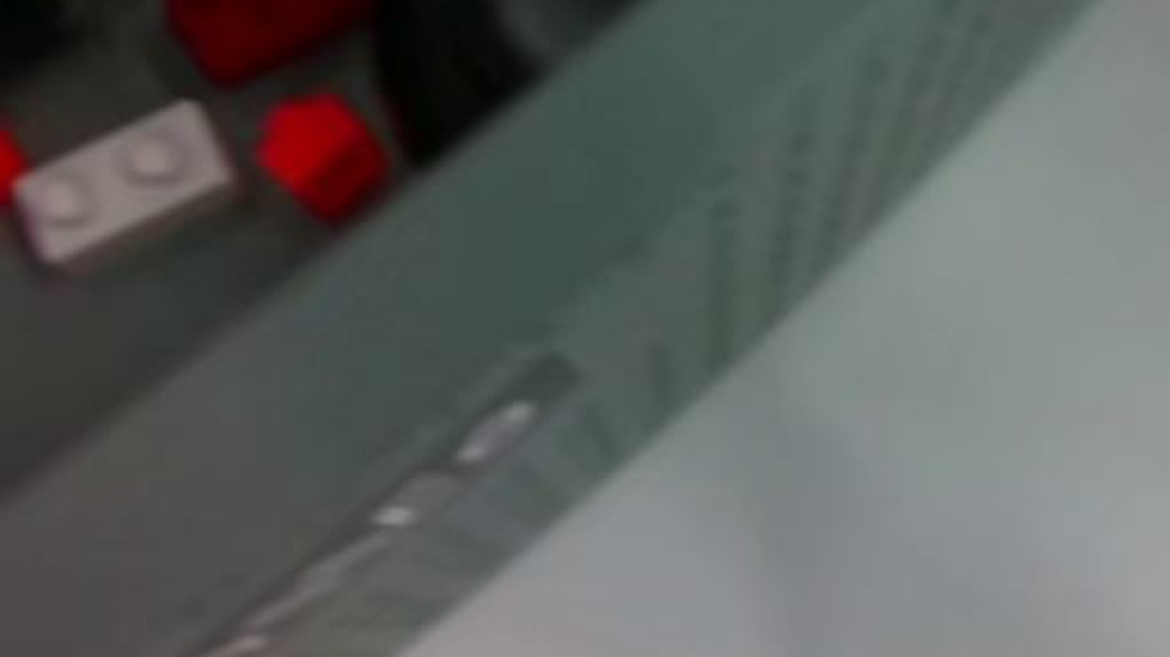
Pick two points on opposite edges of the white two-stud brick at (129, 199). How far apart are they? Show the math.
Actual size ≈ 1.9 cm
Edge pixels: (100, 137), (150, 243)
Size in the image = √((150 − 100)² + (243 − 137)²) = 117 px
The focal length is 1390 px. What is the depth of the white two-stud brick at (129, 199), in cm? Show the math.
Depth = focal length × actual size ÷ size in the image = 1390 × 1.9 ÷ 117 = 22.6 cm
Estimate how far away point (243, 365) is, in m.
0.08
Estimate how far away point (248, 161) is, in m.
0.24
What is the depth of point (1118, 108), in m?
0.24
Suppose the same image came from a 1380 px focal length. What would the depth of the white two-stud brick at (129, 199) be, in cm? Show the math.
Depth = focal length × actual size ÷ size in the image = 1380 × 1.9 ÷ 117 = 22.4 cm
